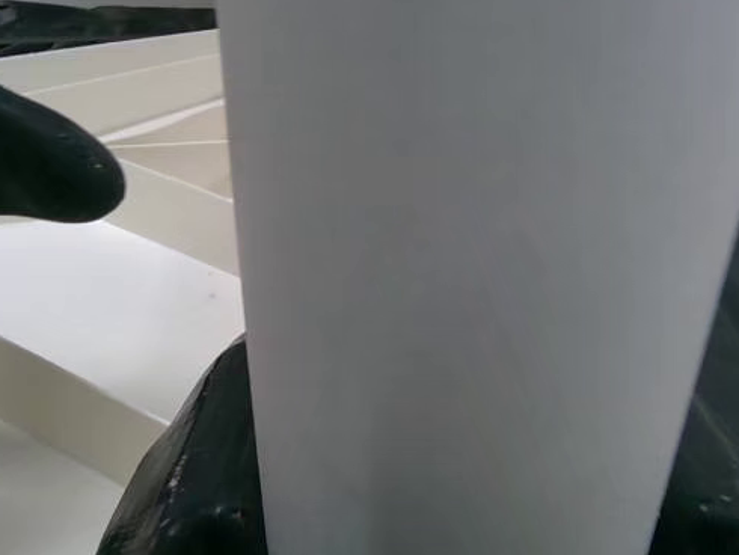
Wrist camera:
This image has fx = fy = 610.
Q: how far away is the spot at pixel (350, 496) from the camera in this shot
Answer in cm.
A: 5.4 centimeters
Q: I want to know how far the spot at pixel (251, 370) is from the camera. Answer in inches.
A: 2.3 inches
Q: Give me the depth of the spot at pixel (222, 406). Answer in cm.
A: 6.6 centimeters
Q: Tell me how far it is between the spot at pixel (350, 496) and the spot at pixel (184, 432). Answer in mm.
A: 21 millimeters
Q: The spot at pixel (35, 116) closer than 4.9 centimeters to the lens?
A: no
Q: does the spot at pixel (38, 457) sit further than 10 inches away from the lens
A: no
